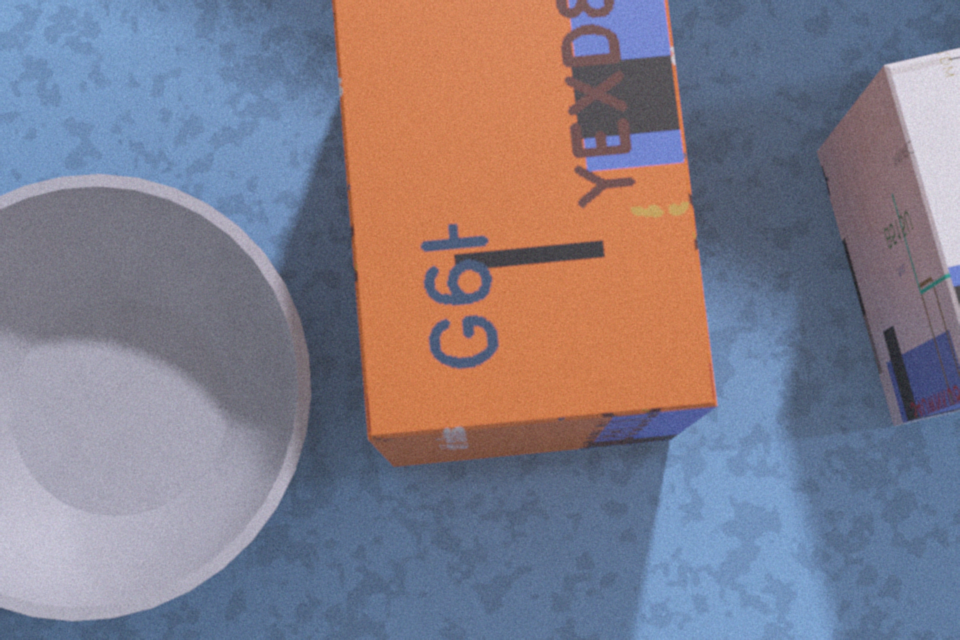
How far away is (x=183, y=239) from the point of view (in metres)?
0.36

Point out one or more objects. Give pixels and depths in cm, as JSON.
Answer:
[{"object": "box", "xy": [520, 226], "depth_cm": 29.9}]

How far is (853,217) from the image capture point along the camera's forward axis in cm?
36.5

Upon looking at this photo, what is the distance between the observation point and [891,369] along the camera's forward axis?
0.36 metres

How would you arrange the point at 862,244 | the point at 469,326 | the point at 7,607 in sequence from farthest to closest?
the point at 862,244 → the point at 7,607 → the point at 469,326

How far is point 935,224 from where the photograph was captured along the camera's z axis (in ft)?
1.02

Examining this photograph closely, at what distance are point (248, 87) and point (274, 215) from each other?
0.04 metres

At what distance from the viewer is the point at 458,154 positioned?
0.30 m

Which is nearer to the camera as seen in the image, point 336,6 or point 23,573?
point 336,6

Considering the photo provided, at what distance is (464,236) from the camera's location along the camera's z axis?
0.982 ft

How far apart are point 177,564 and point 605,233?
5.23 inches

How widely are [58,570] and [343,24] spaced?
148 mm

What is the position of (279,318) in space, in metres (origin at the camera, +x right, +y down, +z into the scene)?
(-0.048, 0.000, 0.351)

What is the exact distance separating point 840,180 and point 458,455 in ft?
0.39

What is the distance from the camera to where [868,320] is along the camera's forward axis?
0.37 meters

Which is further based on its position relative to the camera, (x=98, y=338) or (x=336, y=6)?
(x=98, y=338)

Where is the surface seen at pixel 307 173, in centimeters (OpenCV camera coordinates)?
(-4.5, -3.8, 38.4)

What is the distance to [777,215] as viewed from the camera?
38.1cm
